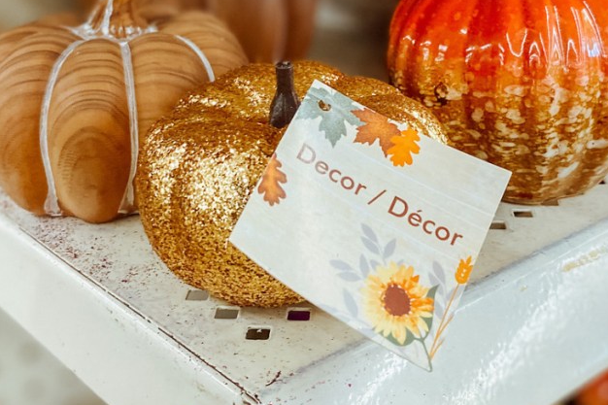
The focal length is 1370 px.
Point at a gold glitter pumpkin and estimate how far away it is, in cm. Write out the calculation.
Position in the image: (230, 169)
Edges: (155, 253), (335, 70)
Size in the image = sqrt((335 - 155)^2 + (253 - 70)^2) = 257 px
Actual size ≈ 9.0 cm
Depth = focal length * actual size / size in the image = 1370 * 9.0 / 257 = 48.0 cm
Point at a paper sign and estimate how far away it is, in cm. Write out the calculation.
Position in the image: (372, 220)
Edges: (280, 141), (459, 298)
Size in the image = sqrt((459 - 280)^2 + (298 - 141)^2) = 238 px
Actual size ≈ 8.0 cm
Depth = focal length * actual size / size in the image = 1370 * 8.0 / 238 = 46.1 cm
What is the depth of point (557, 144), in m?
0.538
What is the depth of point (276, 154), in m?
0.466
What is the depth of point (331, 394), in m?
0.449
